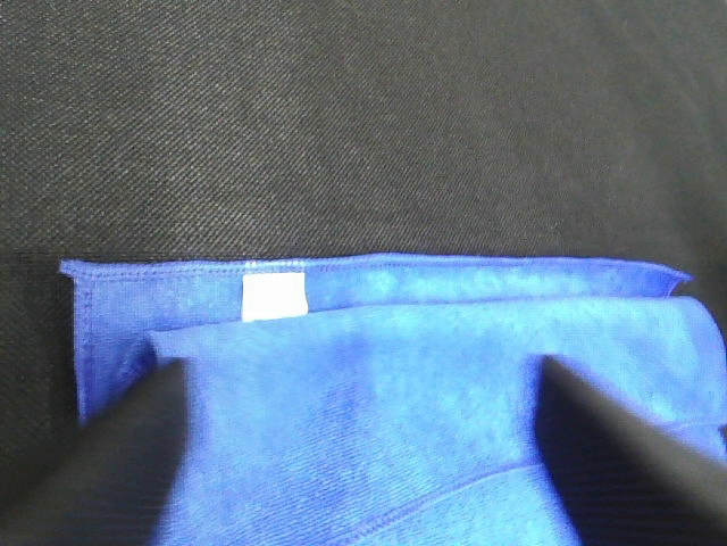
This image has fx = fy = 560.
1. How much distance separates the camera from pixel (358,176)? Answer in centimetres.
25.9 cm.
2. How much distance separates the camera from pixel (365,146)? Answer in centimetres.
26.6 cm.
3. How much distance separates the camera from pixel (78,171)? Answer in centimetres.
19.6 cm.
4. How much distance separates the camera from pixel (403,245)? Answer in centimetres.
25.2 cm.
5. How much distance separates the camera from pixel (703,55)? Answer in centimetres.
53.2 cm.
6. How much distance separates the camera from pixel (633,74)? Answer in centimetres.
44.3 cm.
